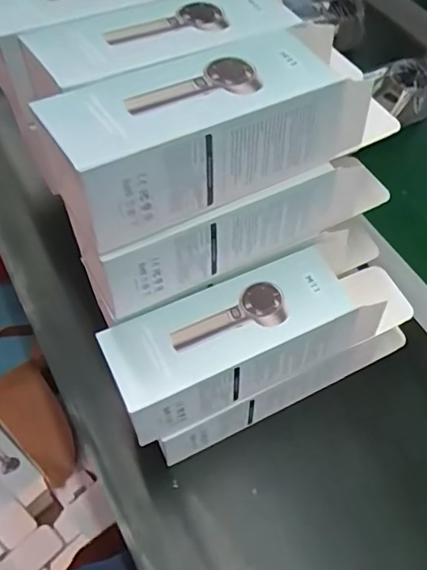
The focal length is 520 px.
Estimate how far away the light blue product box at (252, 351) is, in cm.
36.8
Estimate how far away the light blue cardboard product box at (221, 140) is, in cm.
30.6
